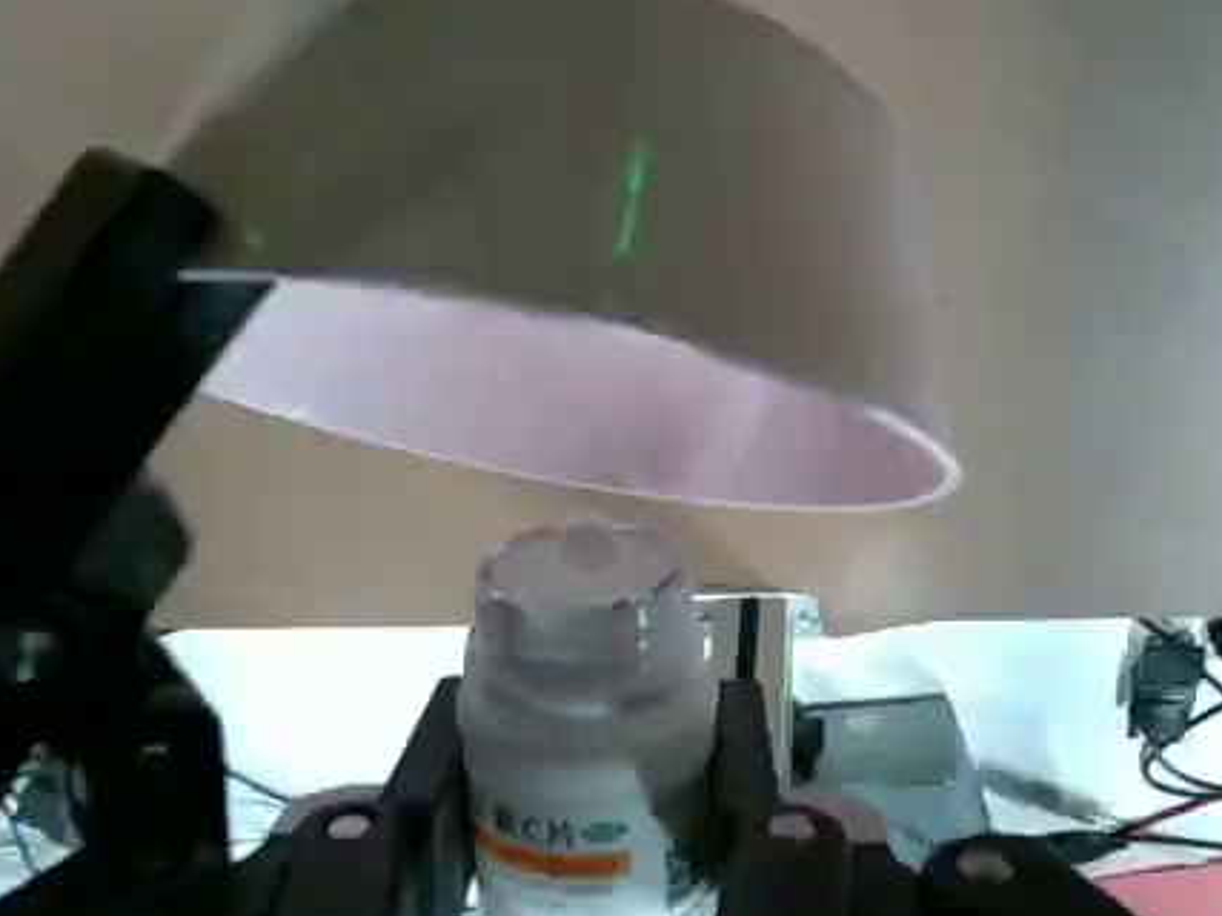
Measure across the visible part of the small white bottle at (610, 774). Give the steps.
Actual size ~ 2.7 cm
Opposite edges: (470, 774), (705, 774)
Size in pixels = 705 - 470 = 235 px
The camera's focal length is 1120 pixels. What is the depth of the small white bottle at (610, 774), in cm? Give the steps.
Depth = focal length * actual size / size in pixels = 1120 * 2.7 / 235 = 12.9 cm
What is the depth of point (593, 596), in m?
0.123
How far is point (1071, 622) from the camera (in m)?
0.603
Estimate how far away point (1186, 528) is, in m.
0.537
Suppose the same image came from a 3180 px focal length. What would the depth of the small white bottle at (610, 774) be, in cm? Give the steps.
Depth = focal length * actual size / size in pixels = 3180 * 2.7 / 235 = 36.5 cm
